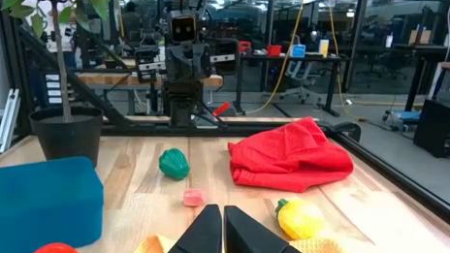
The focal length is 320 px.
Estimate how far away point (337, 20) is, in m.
4.595
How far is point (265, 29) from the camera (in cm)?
437.6
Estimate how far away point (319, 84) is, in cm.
495.4
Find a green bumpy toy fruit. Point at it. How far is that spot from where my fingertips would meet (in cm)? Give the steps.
Where the fingertips would meet: at (229, 219), depth ≈ 10.9 cm
Green bumpy toy fruit: at (174, 162), depth ≈ 52.0 cm
Ahead = object depth - fingertip depth = 52.0 - 10.9 = 41.1 cm
Right of the fingertips ≈ -5.0 cm
Down from the fingertips ≈ -2.3 cm
Distance = sqrt(ahead^2 + right^2 + down^2) = sqrt(41.1^2 + (-5.0)^2 + (-2.3)^2) = 41.5 cm
